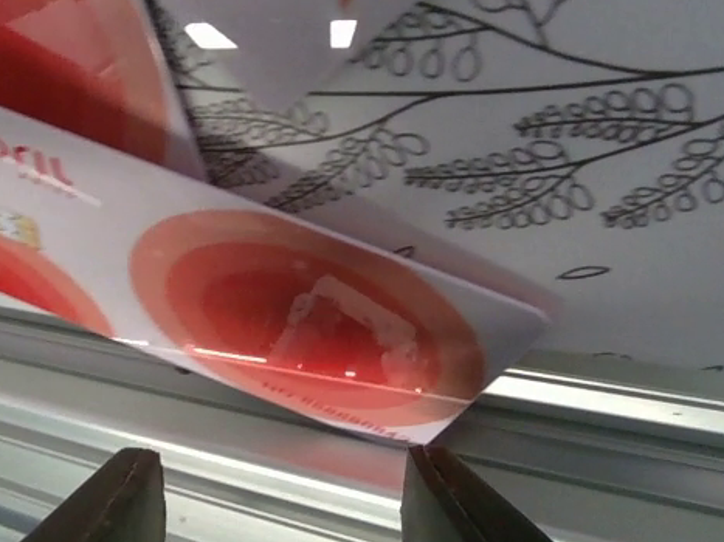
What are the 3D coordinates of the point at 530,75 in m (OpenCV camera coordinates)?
(0.015, -0.018, 0.062)

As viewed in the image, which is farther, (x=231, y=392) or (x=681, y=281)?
(x=231, y=392)

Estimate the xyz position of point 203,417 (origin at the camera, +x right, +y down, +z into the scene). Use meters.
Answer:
(-0.030, 0.028, 0.126)

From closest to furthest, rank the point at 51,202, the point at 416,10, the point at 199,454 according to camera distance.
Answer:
the point at 416,10, the point at 51,202, the point at 199,454

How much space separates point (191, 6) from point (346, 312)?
0.043 metres

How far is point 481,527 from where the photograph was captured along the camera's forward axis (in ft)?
0.228

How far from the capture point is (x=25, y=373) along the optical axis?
0.139 m

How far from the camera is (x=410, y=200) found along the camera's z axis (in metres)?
0.076

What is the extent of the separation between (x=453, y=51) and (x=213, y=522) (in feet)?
0.382

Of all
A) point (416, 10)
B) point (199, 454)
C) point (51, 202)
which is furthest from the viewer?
point (199, 454)

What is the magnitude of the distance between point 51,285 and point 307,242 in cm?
5.3

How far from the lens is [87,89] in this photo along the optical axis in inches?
3.06

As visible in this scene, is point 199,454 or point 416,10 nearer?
point 416,10

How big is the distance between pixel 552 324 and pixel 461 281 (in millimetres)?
12

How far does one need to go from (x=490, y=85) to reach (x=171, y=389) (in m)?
0.091

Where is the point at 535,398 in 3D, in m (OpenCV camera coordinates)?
(0.025, 0.018, 0.100)

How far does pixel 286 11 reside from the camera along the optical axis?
0.065m

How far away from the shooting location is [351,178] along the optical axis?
7.6 cm

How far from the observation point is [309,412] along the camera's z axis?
0.113 metres

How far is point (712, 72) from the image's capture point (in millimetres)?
58

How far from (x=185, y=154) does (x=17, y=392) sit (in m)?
0.091

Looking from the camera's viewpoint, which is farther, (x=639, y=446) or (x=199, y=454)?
(x=199, y=454)

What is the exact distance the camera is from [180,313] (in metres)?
0.102
